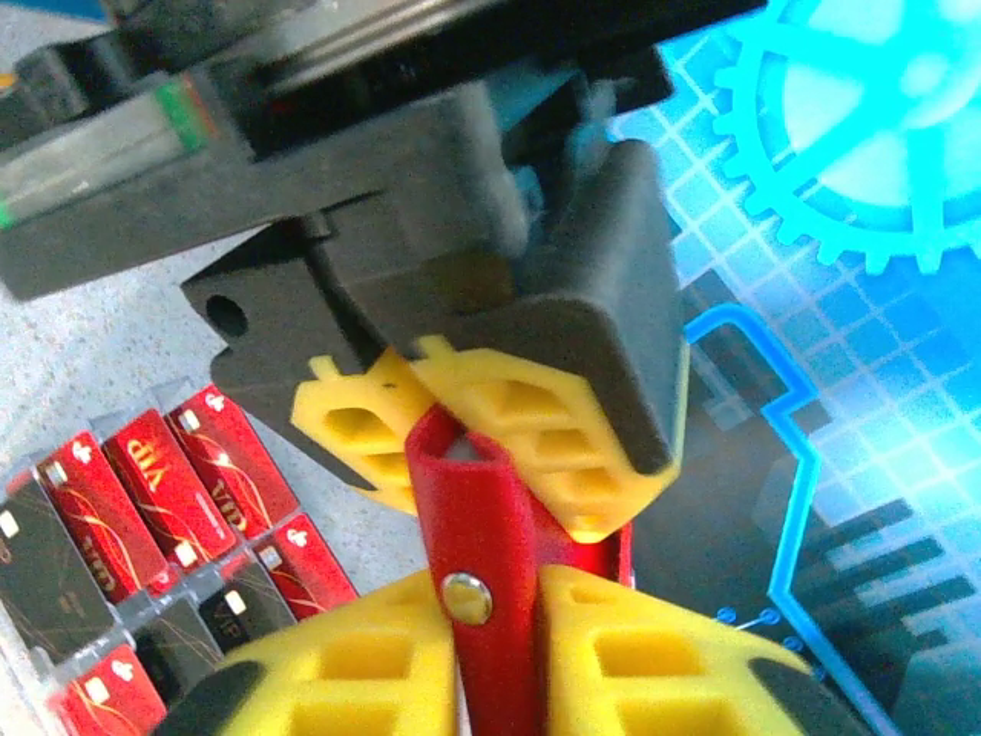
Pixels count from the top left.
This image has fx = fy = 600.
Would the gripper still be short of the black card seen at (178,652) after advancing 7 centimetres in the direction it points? yes
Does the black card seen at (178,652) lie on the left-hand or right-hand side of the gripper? My answer: left.
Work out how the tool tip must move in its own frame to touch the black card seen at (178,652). It's 15.8 centimetres to the left, 18.2 centimetres down and 13.5 centimetres forward in the gripper's frame.
